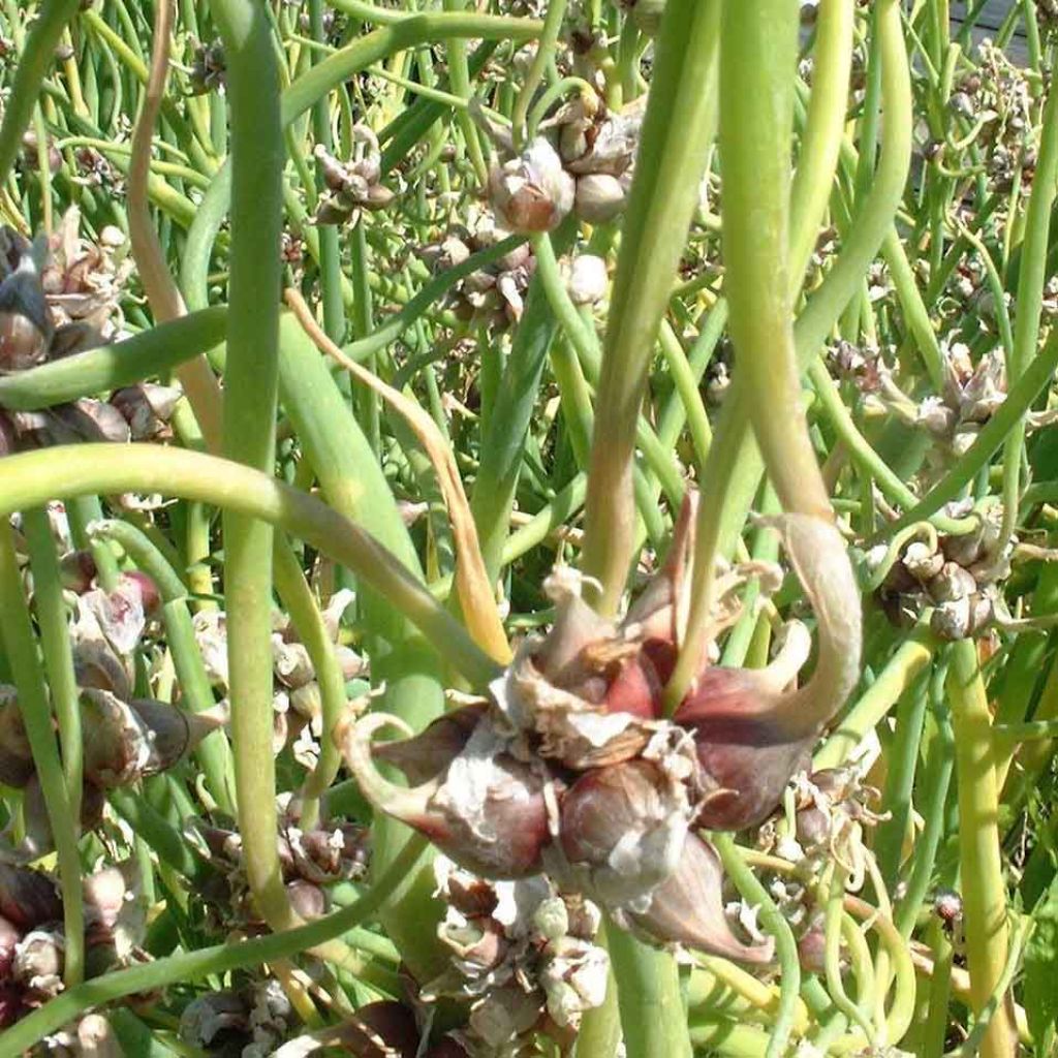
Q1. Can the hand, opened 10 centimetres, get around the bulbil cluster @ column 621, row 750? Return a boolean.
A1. True

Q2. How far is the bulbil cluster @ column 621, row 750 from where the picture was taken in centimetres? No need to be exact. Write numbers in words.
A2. Thirty-nine centimetres

